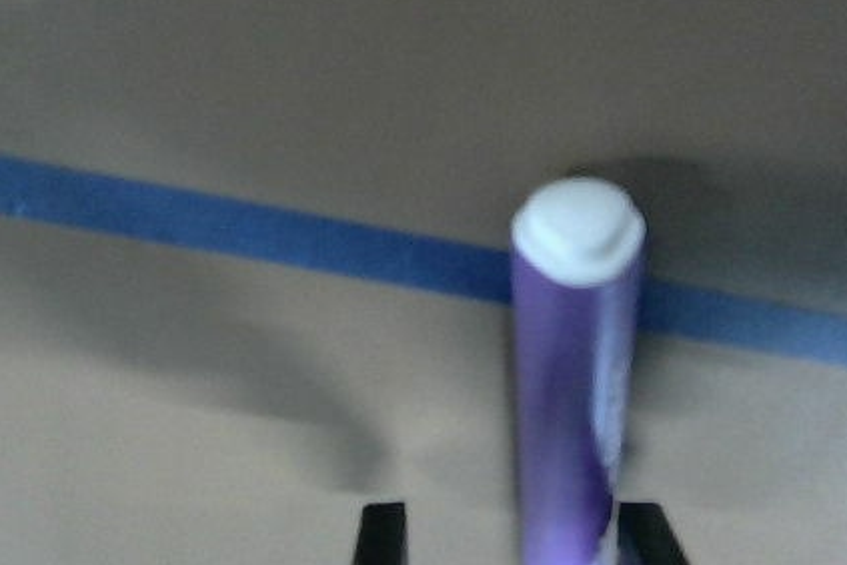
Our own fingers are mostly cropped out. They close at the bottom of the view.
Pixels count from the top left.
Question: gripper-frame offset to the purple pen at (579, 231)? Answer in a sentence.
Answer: The fingertips will meet the purple pen at (579, 231) after a gripper-frame move of 0.1 in to the right, 2.4 in up and 1.6 in back.

